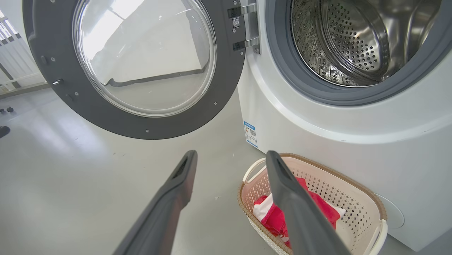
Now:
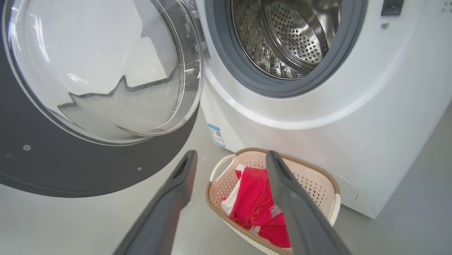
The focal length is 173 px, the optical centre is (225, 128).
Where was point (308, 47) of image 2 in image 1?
[365, 52]
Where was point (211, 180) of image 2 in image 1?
[244, 180]
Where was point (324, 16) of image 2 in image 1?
[391, 20]
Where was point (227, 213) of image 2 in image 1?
[259, 218]
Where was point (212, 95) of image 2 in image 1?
[255, 94]
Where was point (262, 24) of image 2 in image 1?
[316, 22]
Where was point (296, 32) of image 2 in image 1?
[354, 35]
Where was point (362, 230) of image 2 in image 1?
out of view
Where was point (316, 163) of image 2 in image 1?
[363, 182]
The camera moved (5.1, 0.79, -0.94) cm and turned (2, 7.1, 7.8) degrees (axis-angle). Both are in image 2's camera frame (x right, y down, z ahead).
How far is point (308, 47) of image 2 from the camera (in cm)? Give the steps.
Same point in image 1: (365, 52)
Lens distortion: too large to triangulate
Estimated depth ≈ 62.1 cm
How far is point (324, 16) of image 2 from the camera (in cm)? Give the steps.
Same point in image 1: (391, 20)
Lens distortion: too large to triangulate
Estimated depth ≈ 55.7 cm
